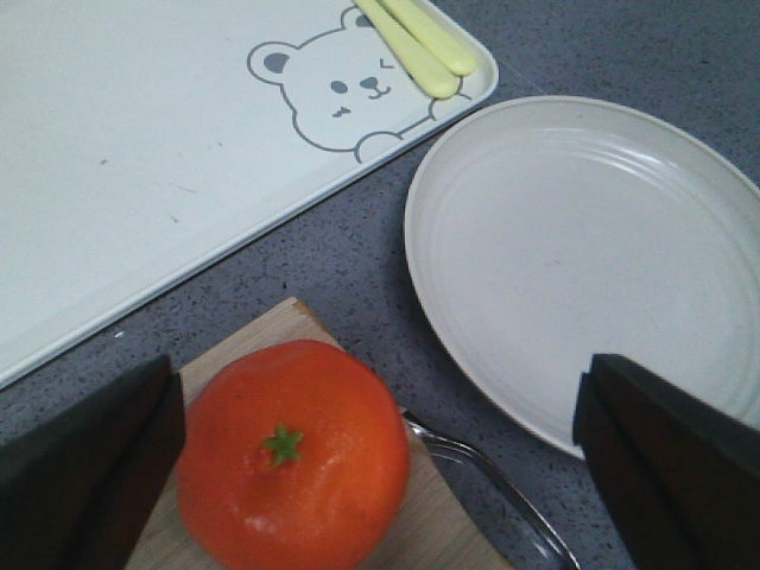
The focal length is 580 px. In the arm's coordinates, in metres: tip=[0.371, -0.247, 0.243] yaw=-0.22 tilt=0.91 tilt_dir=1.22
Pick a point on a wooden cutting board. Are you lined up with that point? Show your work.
Wooden cutting board: pixel (431, 534)
Where the gripper would land if lowered straight down: (339, 478)
Error right in the picture ≈ 0.040 m
Error up in the picture ≈ -0.008 m
Picture right, in the arm's axes = (cos(yaw), sin(yaw)) = (cos(-0.22), sin(-0.22)) = (0.976, -0.218)
Picture up, in the arm's axes = (-sin(yaw), cos(yaw)) = (0.218, 0.976)
Move = error right * picture right + error up * picture up = 0.040 * (0.976, -0.218) + (-0.008) * (0.218, 0.976) = (0.037, -0.017) m
Target = tip + move = (0.371, -0.247) + (0.037, -0.017) = (0.408, -0.264) m
Length of the move = sqrt(0.037^2 + (-0.017)^2) = 0.041 m
Lined up (within 0.02 m)? 0.041 >= 0.02, so no
